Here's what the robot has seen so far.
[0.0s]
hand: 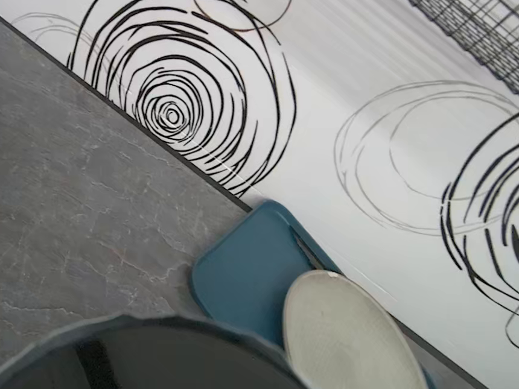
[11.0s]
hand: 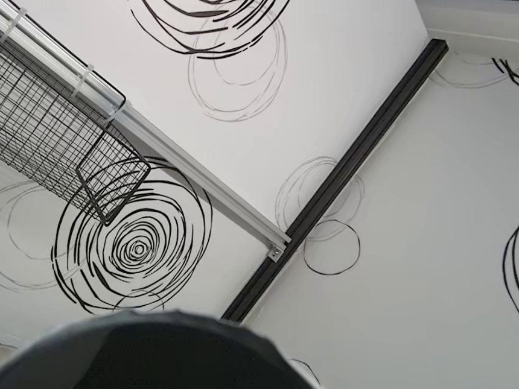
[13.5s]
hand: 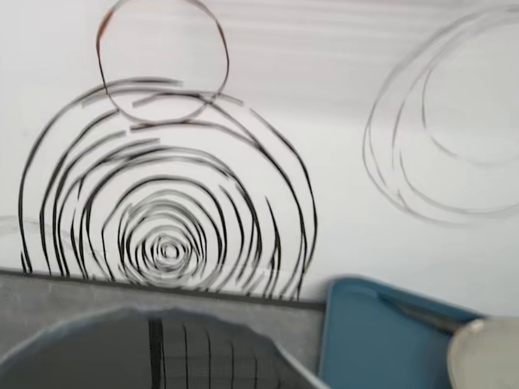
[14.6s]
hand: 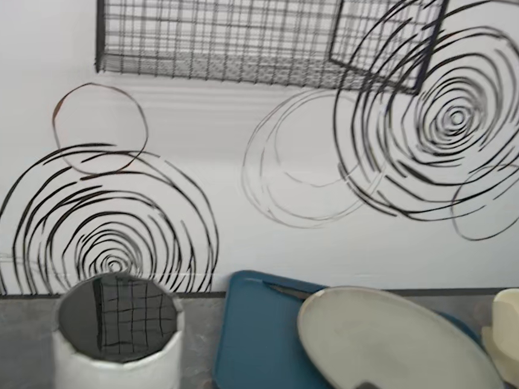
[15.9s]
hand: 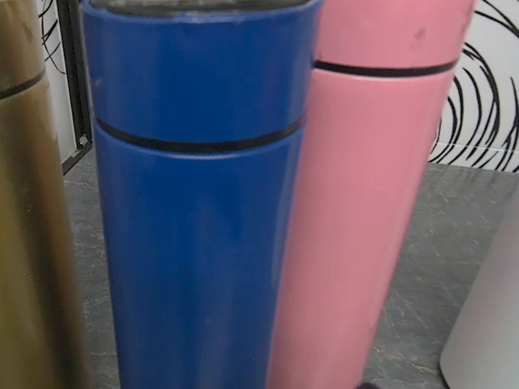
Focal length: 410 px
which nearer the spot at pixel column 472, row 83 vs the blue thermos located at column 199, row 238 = the blue thermos located at column 199, row 238
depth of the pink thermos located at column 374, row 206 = 18.5 cm
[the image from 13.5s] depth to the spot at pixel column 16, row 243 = 39.8 cm
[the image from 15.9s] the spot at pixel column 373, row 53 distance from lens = 15.1 cm
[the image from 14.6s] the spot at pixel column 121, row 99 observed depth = 47.8 cm
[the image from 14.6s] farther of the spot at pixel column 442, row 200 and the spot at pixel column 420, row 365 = the spot at pixel column 442, row 200
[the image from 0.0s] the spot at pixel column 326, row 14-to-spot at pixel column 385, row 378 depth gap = 7.5 cm
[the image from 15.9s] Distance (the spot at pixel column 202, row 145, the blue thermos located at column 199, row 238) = 2.6 cm
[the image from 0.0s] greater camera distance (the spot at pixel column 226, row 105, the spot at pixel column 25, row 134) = the spot at pixel column 226, row 105
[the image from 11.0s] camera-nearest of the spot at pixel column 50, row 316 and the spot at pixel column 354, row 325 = the spot at pixel column 50, row 316
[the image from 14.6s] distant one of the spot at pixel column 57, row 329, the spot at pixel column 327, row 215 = the spot at pixel column 327, row 215
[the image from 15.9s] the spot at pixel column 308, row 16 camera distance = 9.8 cm
